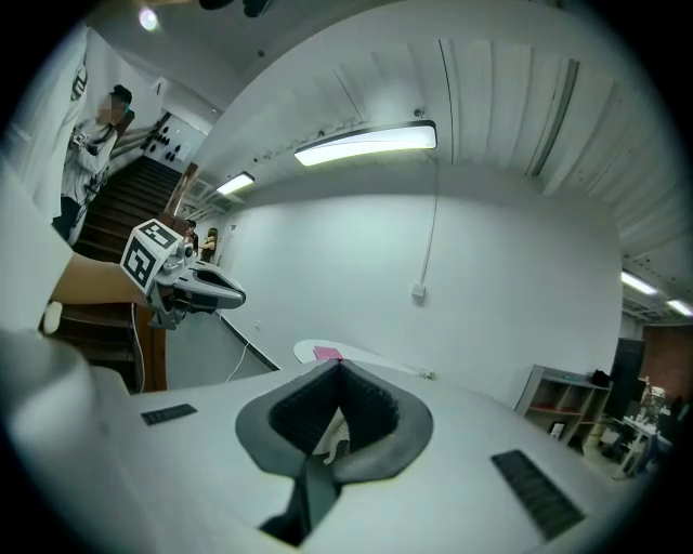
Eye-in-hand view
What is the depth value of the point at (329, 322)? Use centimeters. 143.6 centimeters, roughly.
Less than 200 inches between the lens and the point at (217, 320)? yes
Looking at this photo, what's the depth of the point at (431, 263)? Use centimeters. 112.7 centimeters or so.
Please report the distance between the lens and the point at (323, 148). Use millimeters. About 1093 millimeters.
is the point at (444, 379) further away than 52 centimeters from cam yes
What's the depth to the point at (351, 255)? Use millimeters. About 1457 millimeters from the camera.
